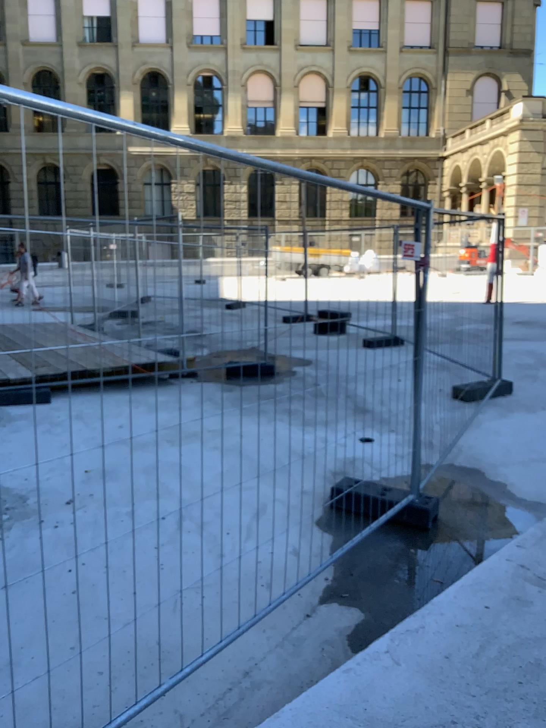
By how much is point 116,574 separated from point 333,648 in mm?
1221

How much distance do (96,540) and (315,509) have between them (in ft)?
4.57

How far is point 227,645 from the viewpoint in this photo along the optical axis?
2.60m

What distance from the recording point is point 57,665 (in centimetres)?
251

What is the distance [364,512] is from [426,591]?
88 cm

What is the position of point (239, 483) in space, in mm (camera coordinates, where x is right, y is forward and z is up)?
(-259, 4500, -893)

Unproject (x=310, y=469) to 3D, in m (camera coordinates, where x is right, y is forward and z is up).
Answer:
(0.28, 4.80, -0.84)

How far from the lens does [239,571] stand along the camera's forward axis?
3262 millimetres

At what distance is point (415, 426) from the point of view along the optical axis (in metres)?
3.63

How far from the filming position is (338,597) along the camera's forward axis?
3047mm

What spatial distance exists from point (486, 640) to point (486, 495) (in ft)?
6.41

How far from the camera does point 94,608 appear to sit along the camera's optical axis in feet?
9.50

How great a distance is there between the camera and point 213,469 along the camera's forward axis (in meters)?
4.81

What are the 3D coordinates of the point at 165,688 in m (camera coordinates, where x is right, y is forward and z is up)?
(-0.42, 2.36, -1.26)

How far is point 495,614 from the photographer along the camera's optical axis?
8.66ft

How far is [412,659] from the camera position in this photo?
231 cm
